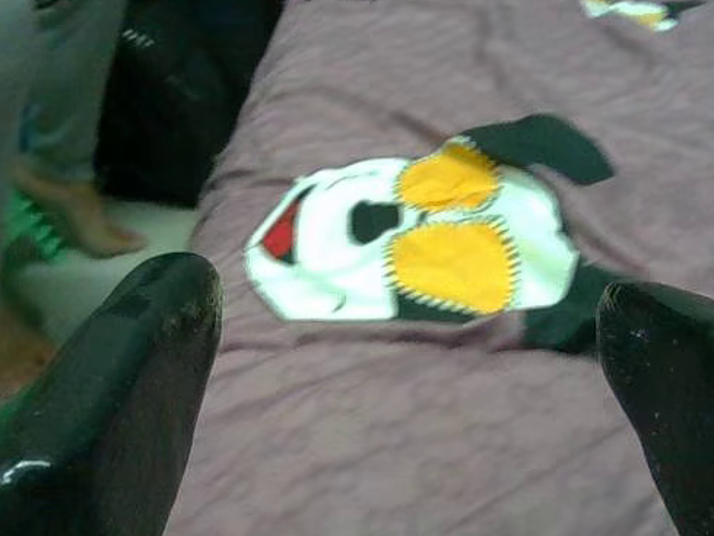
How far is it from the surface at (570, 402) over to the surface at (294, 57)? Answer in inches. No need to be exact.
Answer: 17 in.
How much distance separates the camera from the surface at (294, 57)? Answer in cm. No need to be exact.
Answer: 55 cm.
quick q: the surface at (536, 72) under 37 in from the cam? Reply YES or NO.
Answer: YES.
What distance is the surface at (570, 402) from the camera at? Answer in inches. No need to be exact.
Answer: 9 in.
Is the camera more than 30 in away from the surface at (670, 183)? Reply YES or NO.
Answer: NO.
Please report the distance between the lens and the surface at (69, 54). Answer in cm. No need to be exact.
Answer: 78 cm.
